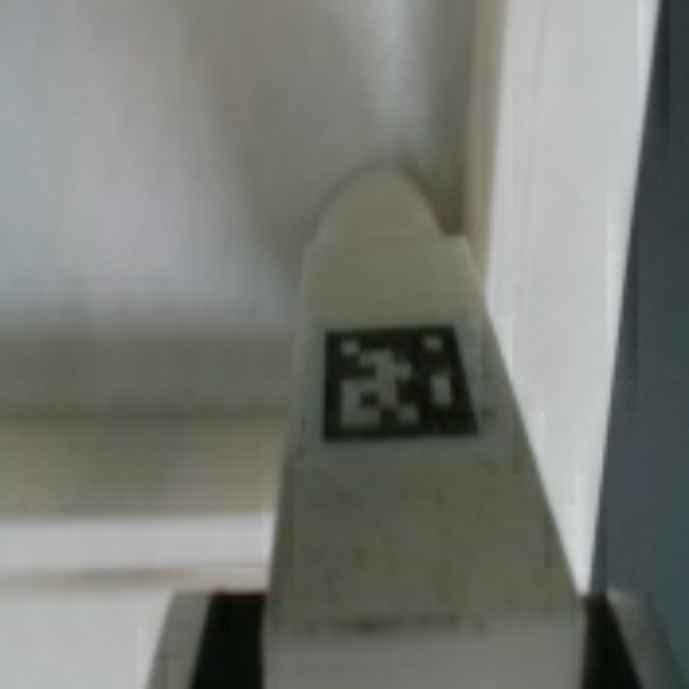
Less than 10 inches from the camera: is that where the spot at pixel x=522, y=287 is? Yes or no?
Yes
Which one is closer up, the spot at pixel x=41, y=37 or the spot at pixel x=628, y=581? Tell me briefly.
Pretty sure it's the spot at pixel x=41, y=37.
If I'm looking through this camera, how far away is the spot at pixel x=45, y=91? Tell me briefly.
Approximately 5.4 inches.
